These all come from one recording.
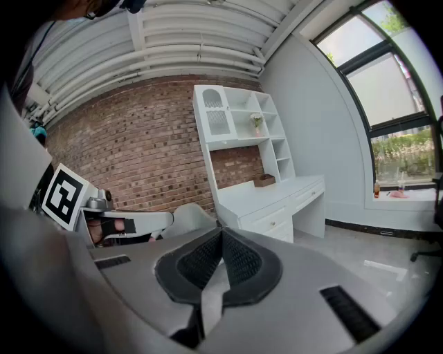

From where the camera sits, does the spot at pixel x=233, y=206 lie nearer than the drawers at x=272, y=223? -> No.
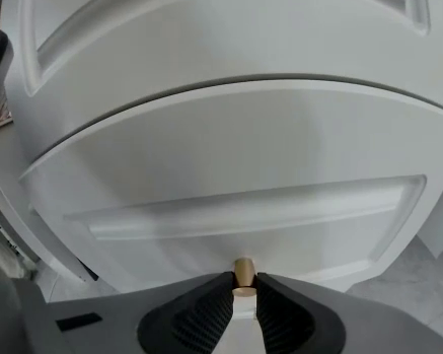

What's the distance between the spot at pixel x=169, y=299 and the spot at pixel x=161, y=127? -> 0.09 m.
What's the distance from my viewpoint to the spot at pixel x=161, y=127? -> 0.08 m.
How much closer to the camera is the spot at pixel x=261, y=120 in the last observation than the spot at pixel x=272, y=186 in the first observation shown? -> 0.93 m.
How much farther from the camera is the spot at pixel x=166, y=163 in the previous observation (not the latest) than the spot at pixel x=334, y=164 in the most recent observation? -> 0.93 m.
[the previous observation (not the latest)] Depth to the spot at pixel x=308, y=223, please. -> 1.00 m.
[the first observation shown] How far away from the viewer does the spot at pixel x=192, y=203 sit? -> 0.97 m.
